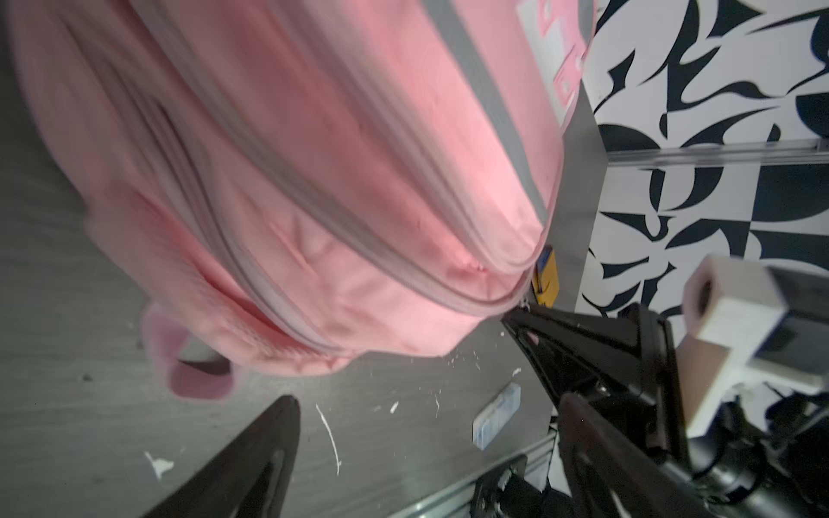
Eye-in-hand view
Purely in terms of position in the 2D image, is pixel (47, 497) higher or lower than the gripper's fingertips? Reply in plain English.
Pixel (47, 497) is lower in the 2D image.
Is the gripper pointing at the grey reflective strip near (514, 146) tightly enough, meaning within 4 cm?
No
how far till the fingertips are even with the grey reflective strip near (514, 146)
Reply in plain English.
The forward offset of the grey reflective strip near (514, 146) from the gripper's fingertips along the tool axis is 7.8 cm.
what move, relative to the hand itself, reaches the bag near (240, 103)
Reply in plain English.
Relative to the jaws and in their own frame, the bag is 6.1 cm to the left, 8.5 cm up and 4.8 cm forward.
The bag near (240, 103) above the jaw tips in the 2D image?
Yes.
